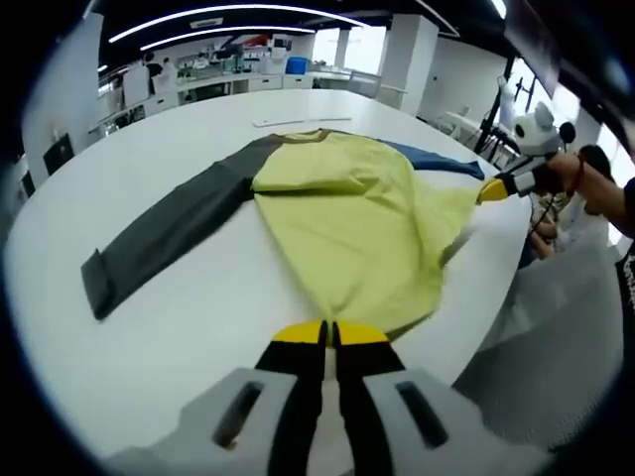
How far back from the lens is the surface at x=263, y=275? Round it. ~7 inches
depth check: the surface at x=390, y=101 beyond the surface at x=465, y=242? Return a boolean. true
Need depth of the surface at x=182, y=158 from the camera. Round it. ~13 inches
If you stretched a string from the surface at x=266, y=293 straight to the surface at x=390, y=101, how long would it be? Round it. ~160 inches
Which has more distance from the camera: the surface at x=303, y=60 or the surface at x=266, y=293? the surface at x=303, y=60
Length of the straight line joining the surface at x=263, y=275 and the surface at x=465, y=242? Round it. ~11 inches
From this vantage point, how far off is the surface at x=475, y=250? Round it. ~10 inches
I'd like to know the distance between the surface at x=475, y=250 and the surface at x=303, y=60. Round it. ~106 inches
